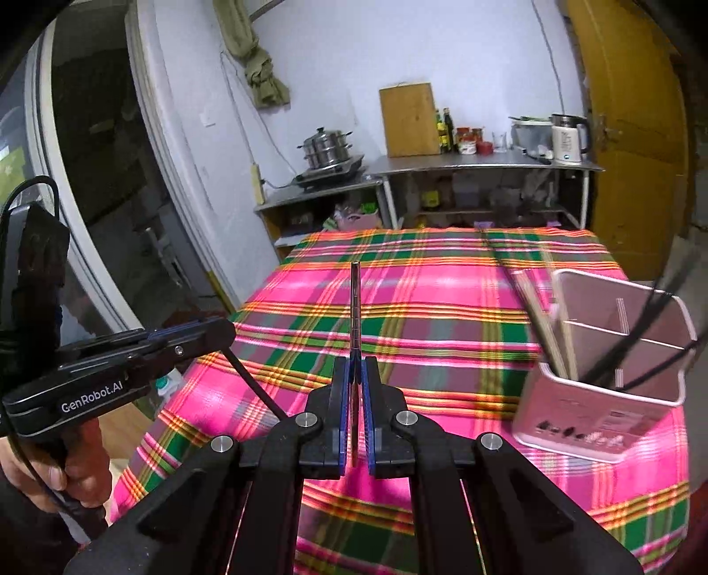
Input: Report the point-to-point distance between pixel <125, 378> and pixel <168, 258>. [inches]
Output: around 109.5in
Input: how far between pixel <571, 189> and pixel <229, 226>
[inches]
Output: around 74.0in
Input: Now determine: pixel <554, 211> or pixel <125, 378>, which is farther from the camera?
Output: pixel <554, 211>
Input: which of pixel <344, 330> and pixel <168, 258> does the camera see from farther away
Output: pixel <168, 258>
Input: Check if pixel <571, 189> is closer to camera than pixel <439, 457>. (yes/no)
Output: no
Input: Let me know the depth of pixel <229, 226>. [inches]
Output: around 50.6in
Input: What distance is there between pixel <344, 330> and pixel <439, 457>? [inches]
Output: around 13.4in
